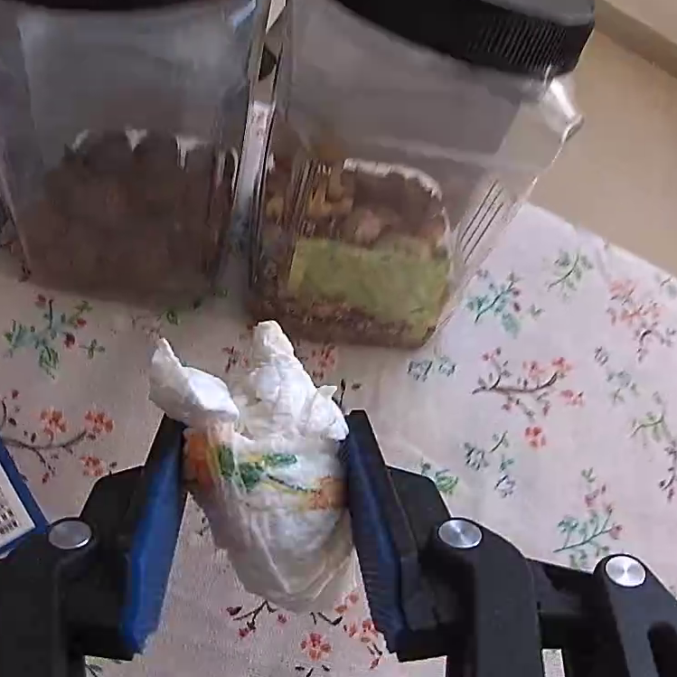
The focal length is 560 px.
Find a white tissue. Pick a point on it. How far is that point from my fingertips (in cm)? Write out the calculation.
Where the fingertips would meet: at (265, 439), depth ≈ 13.1 cm
White tissue: at (258, 460), depth ≈ 10.0 cm
Forward = object depth - fingertip depth = 10.0 - 13.1 = -3.1 cm
Right of the fingertips ≈ -0.1 cm
Down from the fingertips ≈ -0.4 cm
Distance = sqrt(forward^2 + right^2 + down^2) = sqrt((-3.1)^2 + (-0.1)^2 + (-0.4)^2) = 3.1 cm
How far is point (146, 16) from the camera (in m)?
0.134
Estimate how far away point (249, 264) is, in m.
0.255
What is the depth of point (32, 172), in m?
0.184
